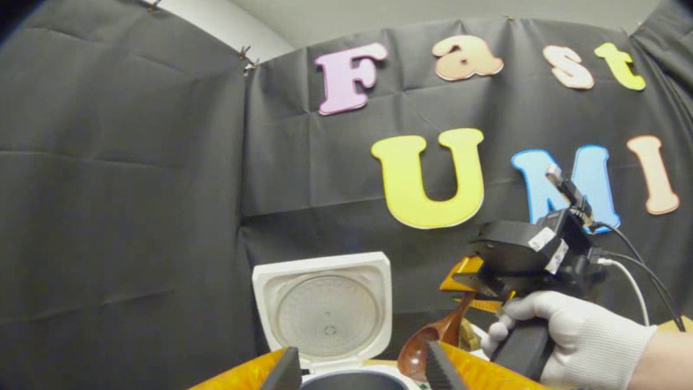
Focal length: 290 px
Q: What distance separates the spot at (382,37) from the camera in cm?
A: 104.3
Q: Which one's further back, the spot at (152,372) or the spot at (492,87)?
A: spot at (492,87)
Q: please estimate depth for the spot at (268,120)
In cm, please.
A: 109.6
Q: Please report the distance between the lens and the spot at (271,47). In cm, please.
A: 233.1
